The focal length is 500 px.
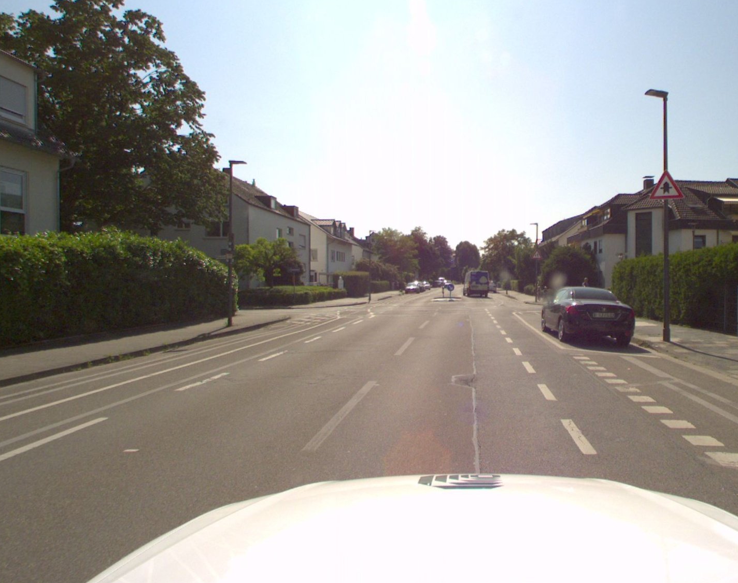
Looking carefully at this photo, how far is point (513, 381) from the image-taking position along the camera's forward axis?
283 inches

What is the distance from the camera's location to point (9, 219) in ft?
63.7

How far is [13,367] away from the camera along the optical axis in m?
10.5

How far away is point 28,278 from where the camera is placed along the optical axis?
12918 millimetres

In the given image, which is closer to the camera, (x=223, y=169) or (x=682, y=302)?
(x=682, y=302)

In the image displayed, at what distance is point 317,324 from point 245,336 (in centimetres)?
381

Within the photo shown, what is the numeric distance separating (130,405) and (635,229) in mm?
42261

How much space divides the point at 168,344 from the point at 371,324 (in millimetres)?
6764

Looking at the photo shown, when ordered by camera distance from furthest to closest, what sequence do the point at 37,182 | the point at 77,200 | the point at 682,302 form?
the point at 77,200, the point at 37,182, the point at 682,302

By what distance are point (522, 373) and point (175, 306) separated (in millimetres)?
14500

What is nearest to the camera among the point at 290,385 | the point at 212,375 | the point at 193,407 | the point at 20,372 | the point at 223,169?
the point at 193,407

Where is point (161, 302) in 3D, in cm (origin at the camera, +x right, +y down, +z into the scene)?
(-670, 36, 1831)

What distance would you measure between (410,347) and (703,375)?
5.91 meters

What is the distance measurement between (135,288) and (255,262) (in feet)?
65.5

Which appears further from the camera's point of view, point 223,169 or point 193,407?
point 223,169

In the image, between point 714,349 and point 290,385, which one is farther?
point 714,349

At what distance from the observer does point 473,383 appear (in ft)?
23.7

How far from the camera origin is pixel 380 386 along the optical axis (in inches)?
283

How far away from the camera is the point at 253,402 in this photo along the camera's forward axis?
6567mm

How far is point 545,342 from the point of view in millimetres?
11676

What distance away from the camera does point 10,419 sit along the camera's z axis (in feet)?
21.5

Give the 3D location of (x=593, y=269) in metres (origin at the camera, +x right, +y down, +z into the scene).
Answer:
(19.70, -1.90, 41.15)

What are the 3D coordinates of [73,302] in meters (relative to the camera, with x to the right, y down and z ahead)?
(-7.46, 0.27, 14.58)
